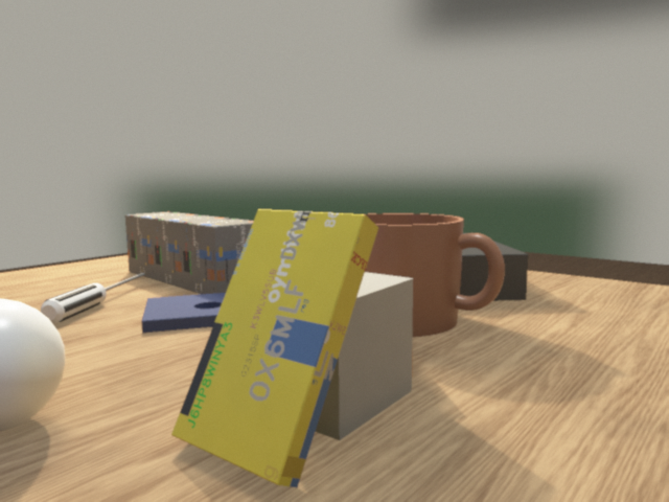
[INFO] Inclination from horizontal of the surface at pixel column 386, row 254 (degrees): 89 deg
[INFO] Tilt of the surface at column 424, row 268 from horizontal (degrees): 88 deg
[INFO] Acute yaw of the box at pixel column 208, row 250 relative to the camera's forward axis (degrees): 44 deg
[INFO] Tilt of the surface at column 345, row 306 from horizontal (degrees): 90 deg
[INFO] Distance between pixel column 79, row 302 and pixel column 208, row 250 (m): 0.109 m
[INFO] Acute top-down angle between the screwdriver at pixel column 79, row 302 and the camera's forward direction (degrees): 7 deg
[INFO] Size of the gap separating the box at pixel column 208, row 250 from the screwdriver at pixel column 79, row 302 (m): 0.015 m
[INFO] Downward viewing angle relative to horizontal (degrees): 9 deg
